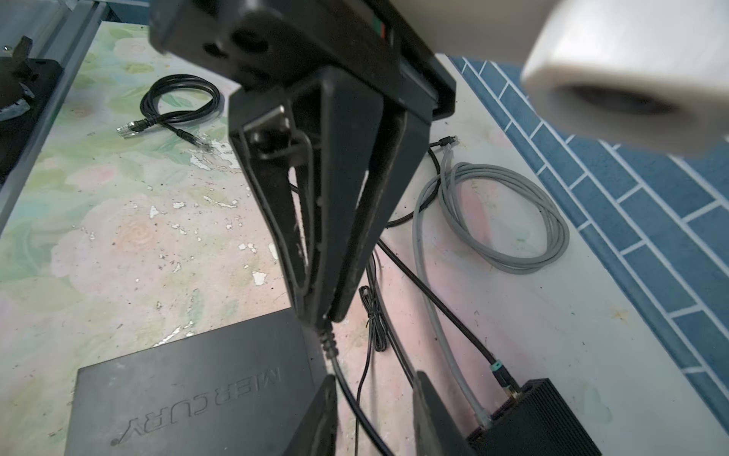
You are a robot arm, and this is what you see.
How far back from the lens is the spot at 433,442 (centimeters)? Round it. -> I'd estimate 6cm.
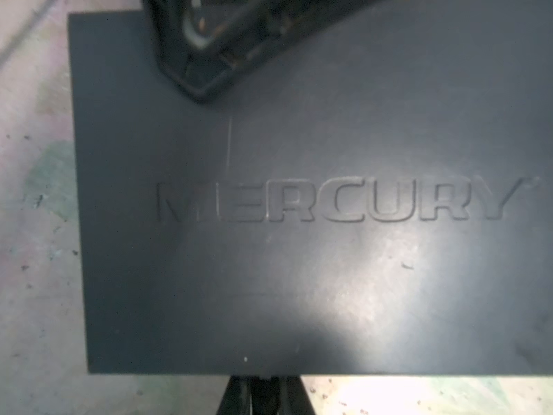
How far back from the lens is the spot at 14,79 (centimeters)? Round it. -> I'd estimate 9cm.
